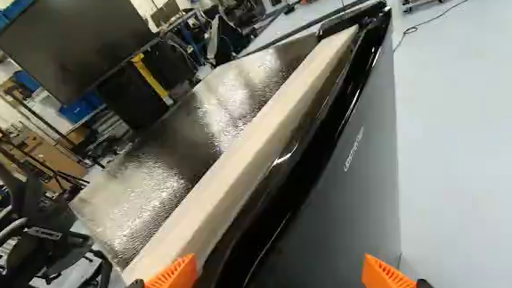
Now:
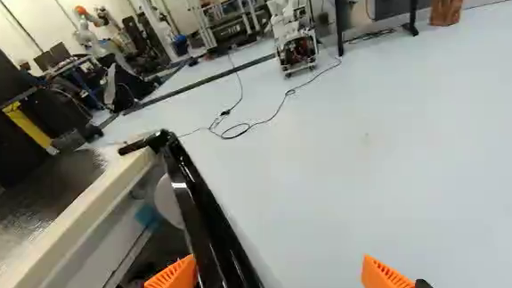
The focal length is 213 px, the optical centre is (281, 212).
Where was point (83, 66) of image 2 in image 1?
[189, 21]
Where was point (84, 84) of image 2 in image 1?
[190, 39]
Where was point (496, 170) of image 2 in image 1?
out of view
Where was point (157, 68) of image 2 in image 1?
[253, 20]
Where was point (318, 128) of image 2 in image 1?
[450, 72]
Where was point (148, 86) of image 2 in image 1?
[245, 39]
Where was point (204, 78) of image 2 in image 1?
[301, 25]
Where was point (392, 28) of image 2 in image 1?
out of view
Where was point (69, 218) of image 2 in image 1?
[301, 84]
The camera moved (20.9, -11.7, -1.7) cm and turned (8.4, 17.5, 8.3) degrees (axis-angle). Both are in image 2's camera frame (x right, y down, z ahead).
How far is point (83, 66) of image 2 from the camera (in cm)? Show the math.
In image 1: (189, 21)
Lens distortion: too large to triangulate
Estimated depth ≈ 490.6 cm
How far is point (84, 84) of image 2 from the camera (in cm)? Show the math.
In image 1: (190, 39)
Lens distortion: too large to triangulate
Estimated depth ≈ 478.2 cm
